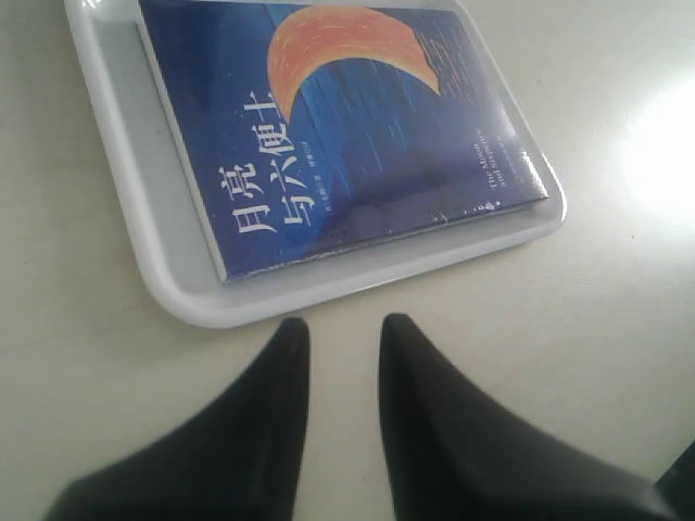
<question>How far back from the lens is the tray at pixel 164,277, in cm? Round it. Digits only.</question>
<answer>21</answer>
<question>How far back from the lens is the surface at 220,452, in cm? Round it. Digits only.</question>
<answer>6</answer>
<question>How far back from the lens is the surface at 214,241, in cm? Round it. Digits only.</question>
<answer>22</answer>
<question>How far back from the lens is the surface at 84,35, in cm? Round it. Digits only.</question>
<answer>25</answer>
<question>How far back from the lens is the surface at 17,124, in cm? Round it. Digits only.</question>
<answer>23</answer>
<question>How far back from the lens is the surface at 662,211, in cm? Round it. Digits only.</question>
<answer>40</answer>
